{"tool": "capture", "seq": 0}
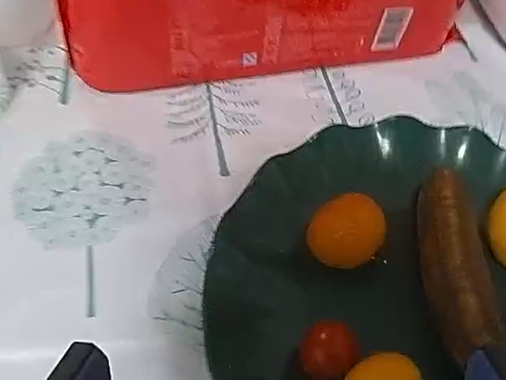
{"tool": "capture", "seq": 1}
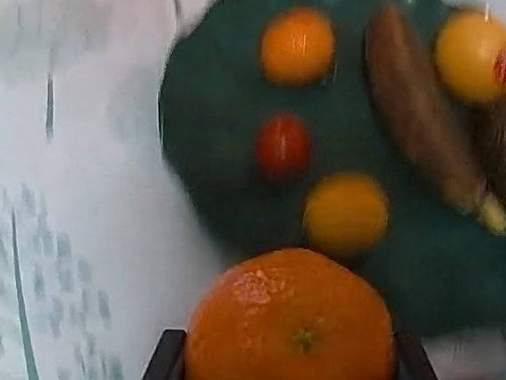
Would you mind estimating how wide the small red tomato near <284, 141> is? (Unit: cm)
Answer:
Around 2.5cm across.
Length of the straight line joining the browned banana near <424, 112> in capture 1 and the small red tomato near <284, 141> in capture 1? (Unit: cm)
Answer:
Around 6.7cm, point to point.
